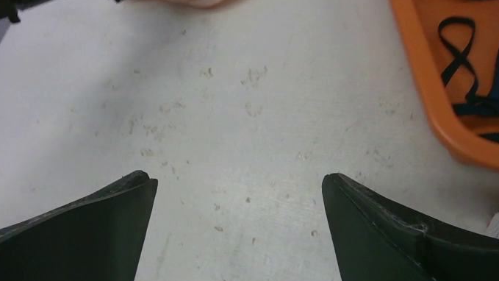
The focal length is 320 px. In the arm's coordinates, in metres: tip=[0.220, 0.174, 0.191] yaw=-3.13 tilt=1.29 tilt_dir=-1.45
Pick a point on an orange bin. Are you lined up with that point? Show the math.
Orange bin: pixel (425, 1)
Spot straight below the gripper: (306, 227)
Gap right in the picture ~ 0.156 m
Gap up in the picture ~ 0.241 m
Picture right, in the arm's axes = (cos(yaw), sin(yaw)) = (cos(-3.13), sin(-3.13)) = (-1.000, -0.012)
Picture up, in the arm's axes = (-sin(yaw), cos(yaw)) = (0.012, -1.000)
Move = gap right * picture right + gap up * picture up = 0.156 * (-1.000, -0.012) + 0.241 * (0.012, -1.000) = (-0.153, -0.243) m
Target = tip + move = (0.220, 0.174) + (-0.153, -0.243) = (0.067, -0.069) m
Length of the move = sqrt((-0.153)**2 + (-0.243)**2) = 0.287 m
Lined up (within 0.02 m)? 0.287 >= 0.02, so no
